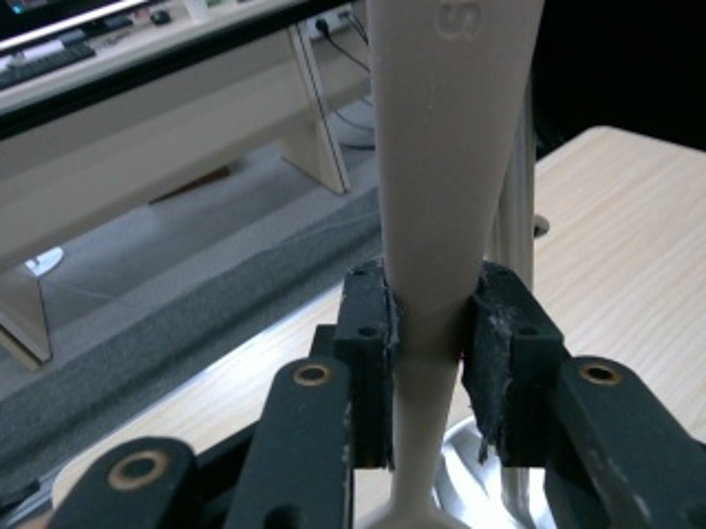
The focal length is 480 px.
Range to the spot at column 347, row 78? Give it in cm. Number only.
161.6
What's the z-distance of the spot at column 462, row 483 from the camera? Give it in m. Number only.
0.348
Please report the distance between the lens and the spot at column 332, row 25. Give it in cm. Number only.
148.9
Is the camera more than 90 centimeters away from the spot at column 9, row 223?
Yes
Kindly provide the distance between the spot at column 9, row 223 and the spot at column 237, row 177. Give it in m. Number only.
0.932
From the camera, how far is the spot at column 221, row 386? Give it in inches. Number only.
19.0
